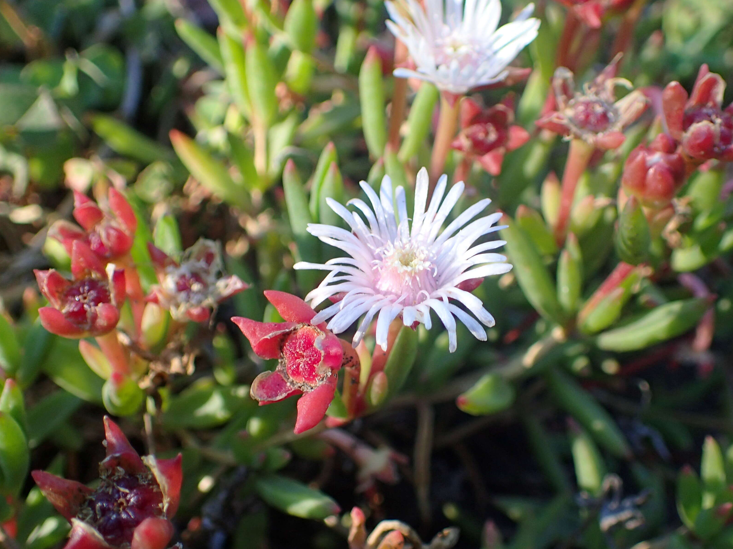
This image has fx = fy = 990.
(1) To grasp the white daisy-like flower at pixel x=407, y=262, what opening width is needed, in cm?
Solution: It measures about 1.9cm.
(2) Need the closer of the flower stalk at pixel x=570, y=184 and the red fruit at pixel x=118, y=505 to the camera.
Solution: The red fruit, I think.
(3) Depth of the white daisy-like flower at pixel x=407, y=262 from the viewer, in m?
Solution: Maybe 0.089m.
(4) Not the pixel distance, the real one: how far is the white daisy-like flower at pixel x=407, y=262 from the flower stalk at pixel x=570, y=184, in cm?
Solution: It comes to 2.8cm.
